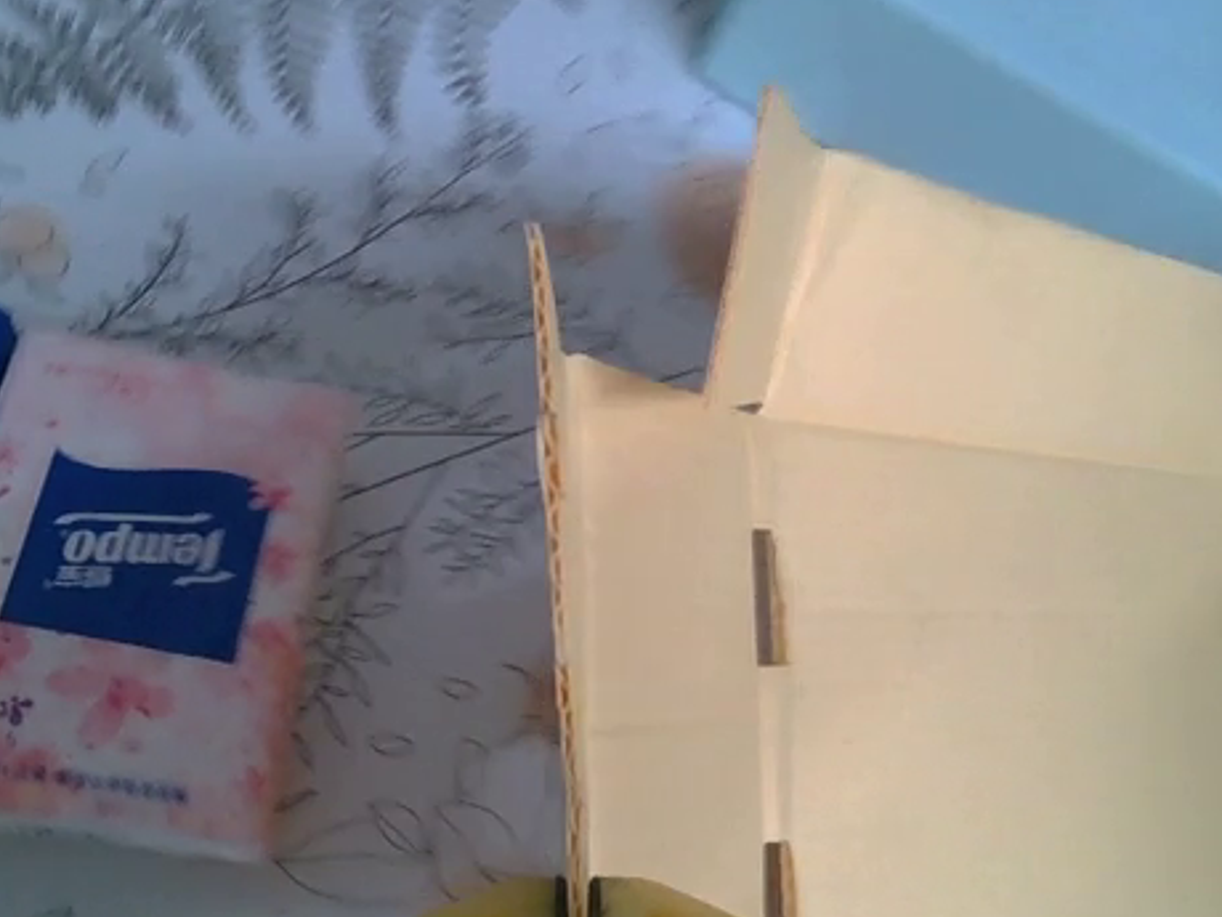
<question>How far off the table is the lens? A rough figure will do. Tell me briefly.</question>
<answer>The lens's height over the table is 18 centimetres.</answer>
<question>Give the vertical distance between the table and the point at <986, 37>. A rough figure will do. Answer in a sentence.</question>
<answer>Measured up from the table, the point at <986, 37> is at 4 centimetres.</answer>
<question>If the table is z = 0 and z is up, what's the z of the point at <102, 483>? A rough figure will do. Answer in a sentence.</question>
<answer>Relative to the table, the height of the point at <102, 483> is 3 centimetres.</answer>
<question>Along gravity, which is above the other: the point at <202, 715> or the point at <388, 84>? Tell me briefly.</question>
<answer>The one that's higher is the point at <202, 715>.</answer>
